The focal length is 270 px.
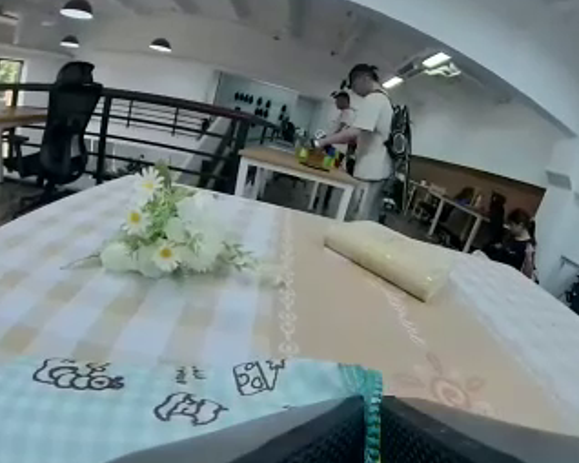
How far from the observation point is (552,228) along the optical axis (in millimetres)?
2432

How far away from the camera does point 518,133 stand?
3217 mm

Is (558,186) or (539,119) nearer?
(558,186)

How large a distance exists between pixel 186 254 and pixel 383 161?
2.03 metres

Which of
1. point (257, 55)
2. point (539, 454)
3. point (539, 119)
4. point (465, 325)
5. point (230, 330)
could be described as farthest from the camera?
point (257, 55)

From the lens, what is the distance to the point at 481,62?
212.0 centimetres

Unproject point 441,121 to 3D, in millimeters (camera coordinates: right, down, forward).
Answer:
(2929, -2338, 4868)

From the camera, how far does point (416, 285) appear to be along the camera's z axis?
41.3 centimetres

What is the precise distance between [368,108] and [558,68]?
2.48m

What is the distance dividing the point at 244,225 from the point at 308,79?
526.5cm

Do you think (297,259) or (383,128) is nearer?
(297,259)

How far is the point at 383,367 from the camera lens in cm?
25.8

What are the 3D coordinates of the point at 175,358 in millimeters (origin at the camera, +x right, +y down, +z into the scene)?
(-106, 109, 233)

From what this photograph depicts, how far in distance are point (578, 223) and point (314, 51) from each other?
16.729 feet

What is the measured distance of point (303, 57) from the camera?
191.12 inches

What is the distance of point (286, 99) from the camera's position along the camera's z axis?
5148 mm

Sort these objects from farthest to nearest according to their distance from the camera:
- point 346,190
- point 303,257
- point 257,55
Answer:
point 257,55 → point 346,190 → point 303,257

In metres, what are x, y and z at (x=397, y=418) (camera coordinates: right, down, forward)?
(0.035, 0.065, 0.077)

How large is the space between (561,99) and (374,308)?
3.80 metres

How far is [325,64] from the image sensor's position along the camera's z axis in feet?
16.02

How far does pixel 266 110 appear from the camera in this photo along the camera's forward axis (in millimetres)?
5226

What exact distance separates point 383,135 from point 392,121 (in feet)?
0.49

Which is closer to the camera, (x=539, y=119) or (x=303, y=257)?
(x=303, y=257)
